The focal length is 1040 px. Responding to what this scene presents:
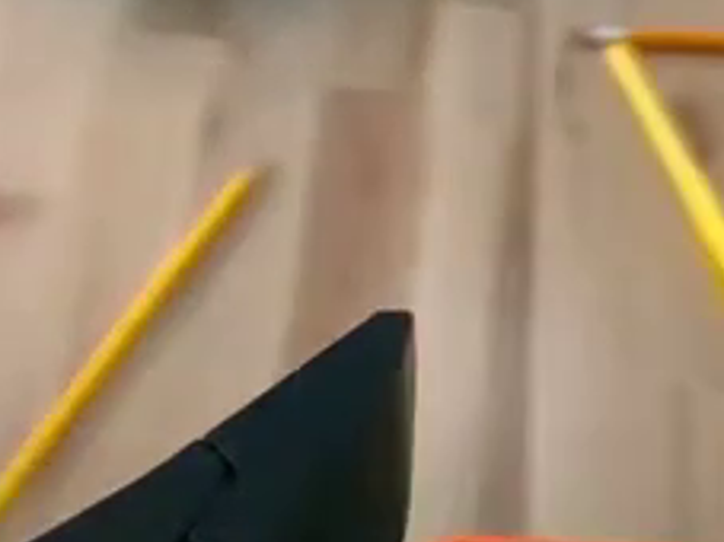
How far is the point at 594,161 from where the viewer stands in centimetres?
40.6

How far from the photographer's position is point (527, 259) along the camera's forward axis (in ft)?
1.277

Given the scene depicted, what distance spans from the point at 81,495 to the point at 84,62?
17.4 cm

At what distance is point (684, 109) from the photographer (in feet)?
1.361

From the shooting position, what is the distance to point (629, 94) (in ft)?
1.363

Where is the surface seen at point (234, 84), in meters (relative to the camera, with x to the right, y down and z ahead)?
(-0.050, -0.076, 0.425)

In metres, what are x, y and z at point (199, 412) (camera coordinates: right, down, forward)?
(-0.054, 0.048, 0.370)

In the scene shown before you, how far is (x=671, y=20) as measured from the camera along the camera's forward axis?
434 mm

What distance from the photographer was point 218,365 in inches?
14.84

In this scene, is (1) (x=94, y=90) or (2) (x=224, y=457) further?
(1) (x=94, y=90)

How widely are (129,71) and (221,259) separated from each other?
0.094 metres

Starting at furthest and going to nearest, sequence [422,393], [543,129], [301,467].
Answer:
1. [543,129]
2. [422,393]
3. [301,467]

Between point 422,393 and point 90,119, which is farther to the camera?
point 90,119

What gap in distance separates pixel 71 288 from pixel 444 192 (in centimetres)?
14.0

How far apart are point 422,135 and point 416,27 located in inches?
2.12

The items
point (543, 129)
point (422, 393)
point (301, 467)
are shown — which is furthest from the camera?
point (543, 129)

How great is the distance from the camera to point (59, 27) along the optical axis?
437 mm

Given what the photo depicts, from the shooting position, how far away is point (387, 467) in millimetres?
90

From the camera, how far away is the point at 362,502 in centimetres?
8.1

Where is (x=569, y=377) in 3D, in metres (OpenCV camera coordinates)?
(0.075, 0.038, 0.371)

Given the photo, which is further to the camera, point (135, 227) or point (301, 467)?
point (135, 227)

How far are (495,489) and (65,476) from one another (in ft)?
0.467

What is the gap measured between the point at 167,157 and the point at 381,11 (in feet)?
0.359
